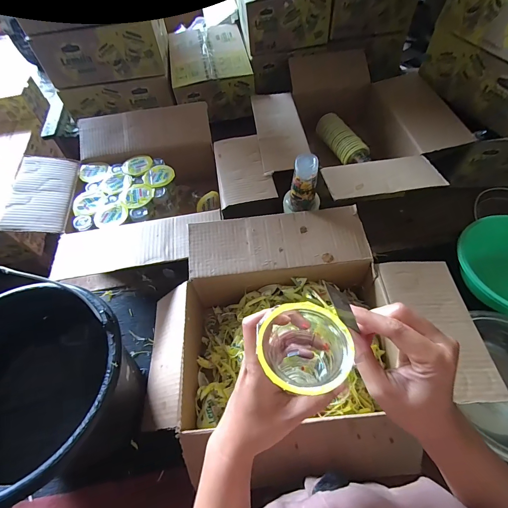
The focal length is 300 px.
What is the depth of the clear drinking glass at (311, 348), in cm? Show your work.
Opposite edges: (255, 350), (355, 349)
Real size ≈ 9.1 cm
Size in the image = √((355 − 255)² + (350 − 349)²) = 100 px
Distance = focal length × real size ÷ size in the image = 300 × 9.1 ÷ 100 = 27.3 cm
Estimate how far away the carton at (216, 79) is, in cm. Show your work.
Opposite edges: (211, 26), (211, 122)
Real size ≈ 31.6 cm
Size in the image = 122 − 26 = 96 px
Distance = focal length × real size ÷ size in the image = 300 × 31.6 ÷ 96 = 98.8 cm
